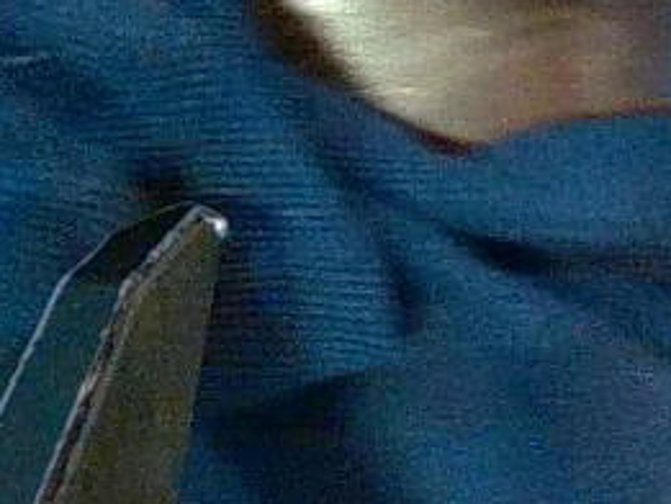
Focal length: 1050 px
checking depth order, the point at [32, 497] or the point at [528, 374] nearer the camera?
The point at [32, 497].
checking depth order, the point at [366, 209] or the point at [78, 374] nearer the camera?
The point at [78, 374].
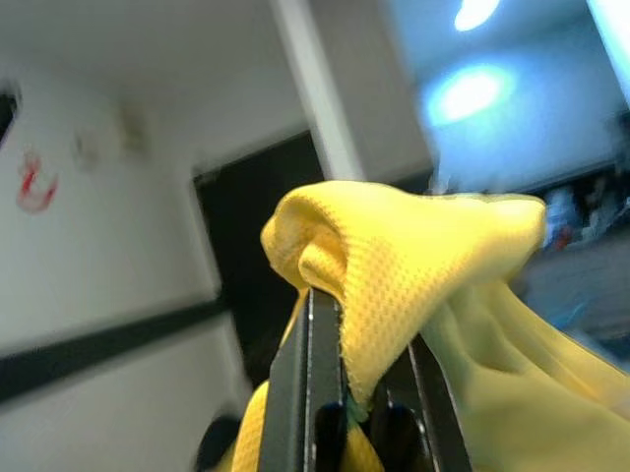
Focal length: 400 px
checking depth order, the point at [611, 415] or the point at [409, 278] nearer the camera?
The point at [409, 278].
checking depth order, the point at [557, 432] or the point at [387, 282] nearer the camera?
The point at [387, 282].
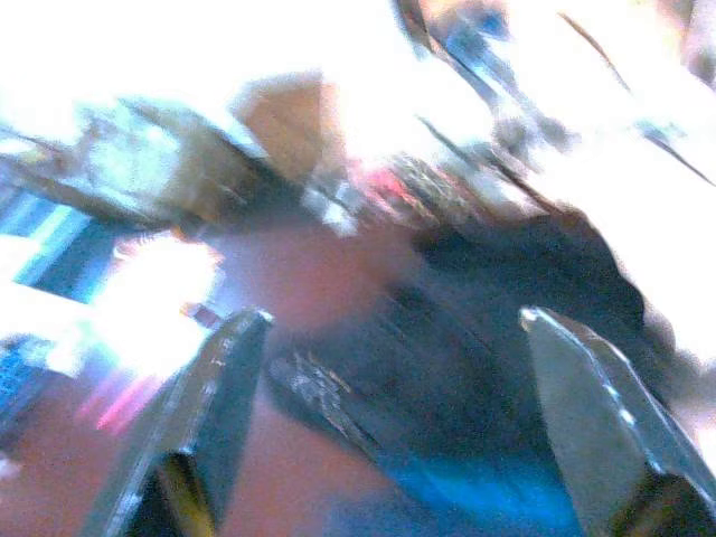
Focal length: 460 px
checking depth order, the point at [538, 344] or the point at [629, 369] nearer the camera?
The point at [629, 369].
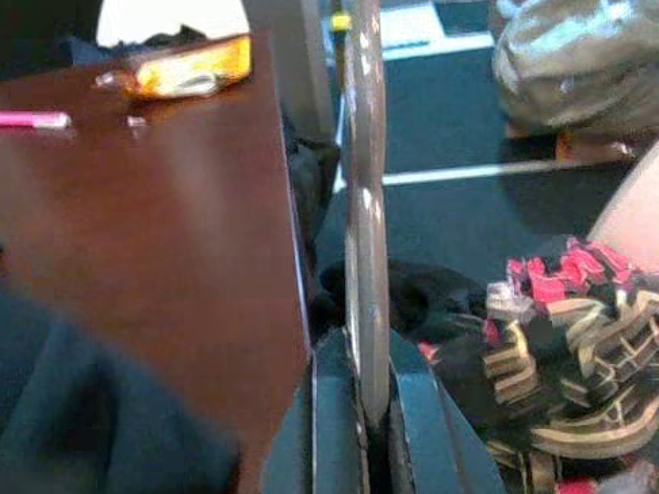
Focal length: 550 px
checking depth order, the point at [156, 286] or the point at [310, 418] nearer the camera?
The point at [310, 418].
